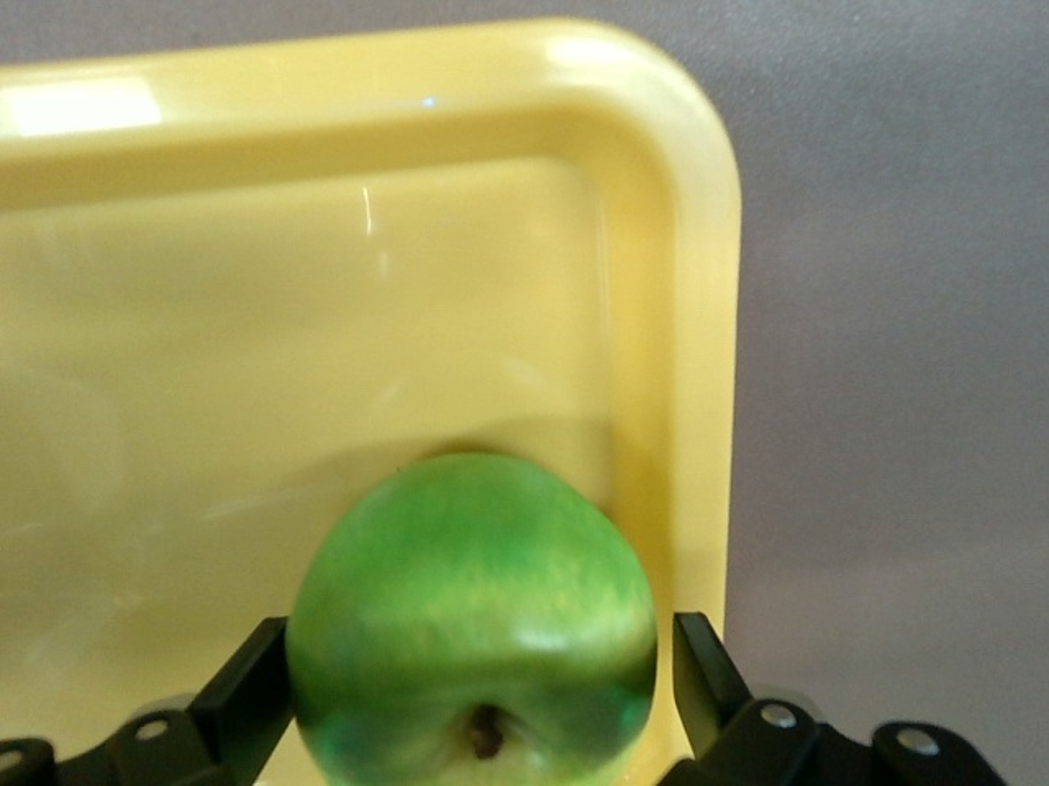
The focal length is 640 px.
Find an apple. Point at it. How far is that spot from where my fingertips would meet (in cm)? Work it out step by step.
Where the fingertips would meet: at (486, 626), depth ≈ 16.4 cm
Apple: at (471, 614), depth ≈ 11.4 cm
Forward = object depth − fingertip depth = 11.4 − 16.4 = -5.0 cm
Right of the fingertips ≈ 0.0 cm
Down from the fingertips ≈ -2.0 cm
Straight-line distance = √(forward² + right² + down²) = √((-5.0)² + 0.0² + (-2.0)²) = 5.4 cm
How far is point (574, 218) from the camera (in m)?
0.14
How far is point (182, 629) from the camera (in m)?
0.18
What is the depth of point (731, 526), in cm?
18.8
